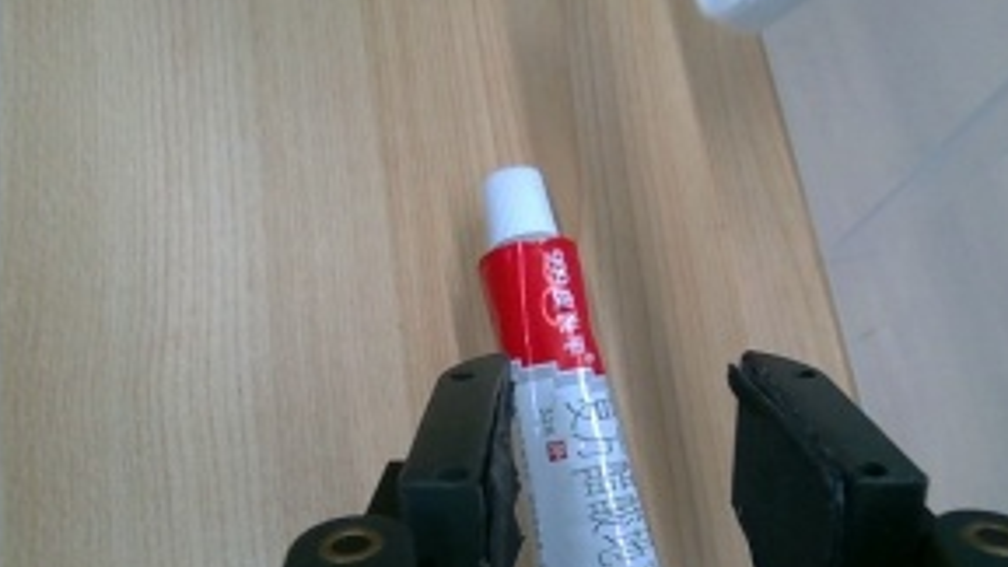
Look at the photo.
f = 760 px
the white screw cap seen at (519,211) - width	1.2 centimeters
